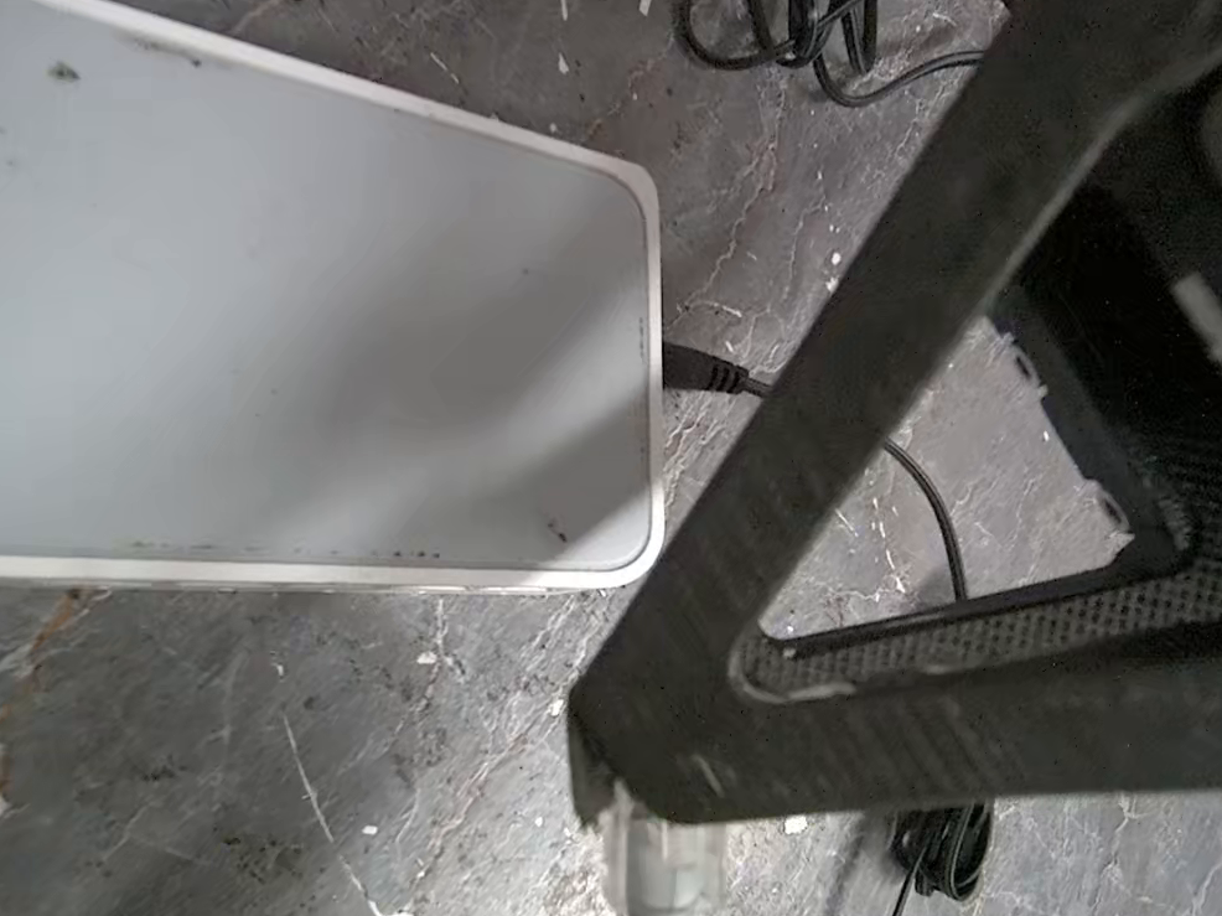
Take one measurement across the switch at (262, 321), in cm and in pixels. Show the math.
True size ≈ 7.0 cm
Edges: (251, 586), (274, 52)
Size in the image = √((274 − 251)² + (586 − 52)²) = 534 px
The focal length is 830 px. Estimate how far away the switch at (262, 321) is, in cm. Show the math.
Distance = focal length × true size ÷ size in the image = 830 × 7.0 ÷ 534 = 10.9 cm
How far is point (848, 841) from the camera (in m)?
0.187
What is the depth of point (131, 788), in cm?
12.0
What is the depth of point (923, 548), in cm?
20.6
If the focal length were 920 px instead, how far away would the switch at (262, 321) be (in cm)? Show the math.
Distance = focal length × true size ÷ size in the image = 920 × 7.0 ÷ 534 = 12.1 cm
